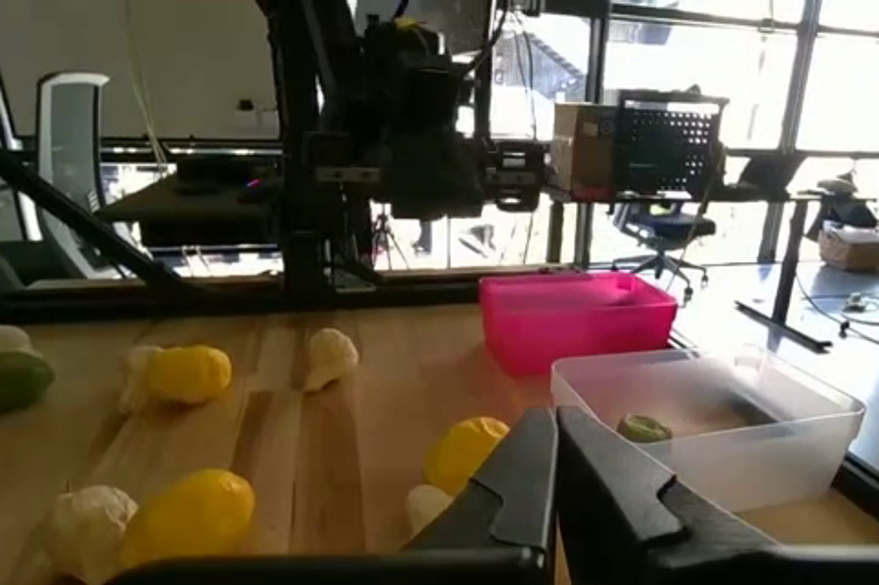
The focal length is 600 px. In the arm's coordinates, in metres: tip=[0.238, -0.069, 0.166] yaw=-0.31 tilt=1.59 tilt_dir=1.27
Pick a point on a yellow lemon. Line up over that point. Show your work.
Yellow lemon: pixel (194, 520)
Spot straight below the gripper: below the image
Offset right in the image ≈ -0.161 m
Offset up in the image ≈ 0.152 m
Image right, in the arm's axes = (cos(yaw), sin(yaw)) = (cos(-0.31), sin(-0.31)) = (0.952, -0.305)
Image up, in the arm's axes = (-sin(yaw), cos(yaw)) = (0.305, 0.952)
Move = offset right × image right + offset up × image up = -0.161 × (0.952, -0.305) + 0.152 × (0.305, 0.952) = (-0.107, 0.194) m
Target = tip + move = (0.238, -0.069) + (-0.107, 0.194) = (0.131, 0.125) m
Distance to move = √((-0.107)² + 0.194²) = 0.222 m
Lined up already (within 0.02 m)? 0.222 ≥ 0.02, so no
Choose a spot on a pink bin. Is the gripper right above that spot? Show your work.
Pink bin: pixel (562, 316)
Spot straight below the gripper: below the image
Offset right in the image ≈ 0.046 m
Offset up in the image ≈ 0.428 m
Image right, in the arm's axes = (cos(yaw), sin(yaw)) = (cos(-0.31), sin(-0.31)) = (0.952, -0.305)
Image up, in the arm's axes = (-sin(yaw), cos(yaw)) = (0.305, 0.952)
Move = offset right × image right + offset up × image up = 0.046 × (0.952, -0.305) + 0.428 × (0.305, 0.952) = (0.174, 0.393) m
Target = tip + move = (0.238, -0.069) + (0.174, 0.393) = (0.412, 0.324) m
Distance to move = √(0.174² + 0.393²) = 0.430 m
Lined up (within 0.02 m)? 0.430 ≥ 0.02, so no
